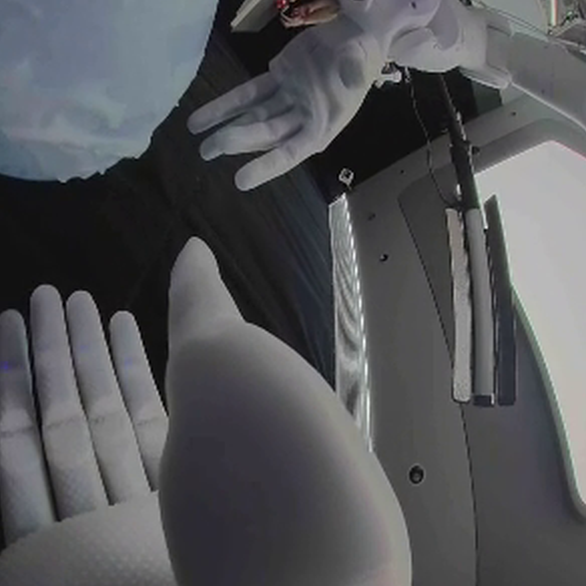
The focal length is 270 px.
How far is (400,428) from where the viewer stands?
1.25 m

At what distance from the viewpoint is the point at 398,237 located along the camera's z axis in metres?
2.05

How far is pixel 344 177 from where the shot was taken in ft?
8.87

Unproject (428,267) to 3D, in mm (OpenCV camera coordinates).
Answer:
(892, -155, 1741)

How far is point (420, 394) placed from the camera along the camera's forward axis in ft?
4.26

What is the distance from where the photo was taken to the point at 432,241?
184.0 centimetres

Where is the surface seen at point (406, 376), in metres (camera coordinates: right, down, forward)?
(0.620, 0.325, 1.402)

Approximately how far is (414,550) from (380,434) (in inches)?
18.91

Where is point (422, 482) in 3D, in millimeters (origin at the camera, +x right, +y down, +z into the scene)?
(617, 620, 1046)

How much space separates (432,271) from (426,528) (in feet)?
3.94

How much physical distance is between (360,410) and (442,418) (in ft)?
1.39

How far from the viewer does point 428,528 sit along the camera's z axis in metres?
0.92

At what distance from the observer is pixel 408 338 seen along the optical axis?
60.44 inches

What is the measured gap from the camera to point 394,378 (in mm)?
1431

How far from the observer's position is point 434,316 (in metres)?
1.52
